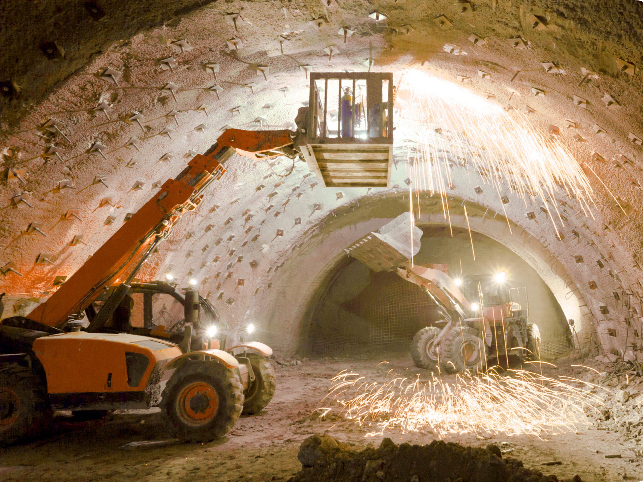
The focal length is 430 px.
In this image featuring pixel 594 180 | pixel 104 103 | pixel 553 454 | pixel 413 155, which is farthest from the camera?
pixel 413 155

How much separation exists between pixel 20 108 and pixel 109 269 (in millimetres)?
1837

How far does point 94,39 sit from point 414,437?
4875mm

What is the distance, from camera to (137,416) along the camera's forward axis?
18.4ft

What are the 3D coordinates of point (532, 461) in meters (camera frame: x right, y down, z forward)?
(1.72, 1.80, 3.53)

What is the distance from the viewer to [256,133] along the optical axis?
4.98 meters

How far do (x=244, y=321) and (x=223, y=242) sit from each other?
6.53 ft

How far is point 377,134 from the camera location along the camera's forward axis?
14.5 feet

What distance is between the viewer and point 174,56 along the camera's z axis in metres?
4.43

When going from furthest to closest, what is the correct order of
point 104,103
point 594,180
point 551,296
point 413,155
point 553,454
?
1. point 551,296
2. point 413,155
3. point 594,180
4. point 104,103
5. point 553,454

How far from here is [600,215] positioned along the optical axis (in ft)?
19.5

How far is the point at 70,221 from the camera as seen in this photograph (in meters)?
5.53

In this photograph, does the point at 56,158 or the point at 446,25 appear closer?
the point at 446,25

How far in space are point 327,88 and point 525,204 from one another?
177 inches

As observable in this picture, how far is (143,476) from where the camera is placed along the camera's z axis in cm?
342

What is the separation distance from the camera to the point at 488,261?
42.9 ft

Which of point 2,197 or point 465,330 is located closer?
point 2,197

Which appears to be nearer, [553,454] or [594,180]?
[553,454]

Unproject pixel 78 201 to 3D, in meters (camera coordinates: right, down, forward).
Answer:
(-3.10, -0.50, 5.45)

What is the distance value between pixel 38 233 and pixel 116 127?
1.65 metres

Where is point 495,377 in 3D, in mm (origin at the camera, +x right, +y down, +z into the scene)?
(3253, 2548, 8046)

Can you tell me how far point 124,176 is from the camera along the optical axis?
5689mm

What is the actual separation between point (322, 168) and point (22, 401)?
3901mm
